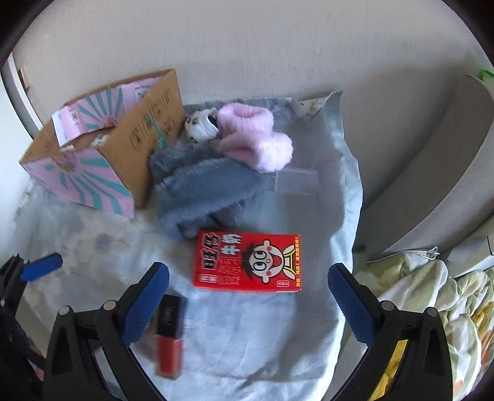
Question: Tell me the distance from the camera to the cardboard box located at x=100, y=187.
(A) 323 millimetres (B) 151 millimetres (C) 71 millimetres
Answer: B

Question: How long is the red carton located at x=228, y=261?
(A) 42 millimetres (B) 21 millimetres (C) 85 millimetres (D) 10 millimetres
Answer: C

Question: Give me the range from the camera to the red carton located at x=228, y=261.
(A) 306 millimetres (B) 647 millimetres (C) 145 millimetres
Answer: C

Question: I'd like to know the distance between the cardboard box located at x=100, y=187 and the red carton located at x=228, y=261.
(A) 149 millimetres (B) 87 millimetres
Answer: A

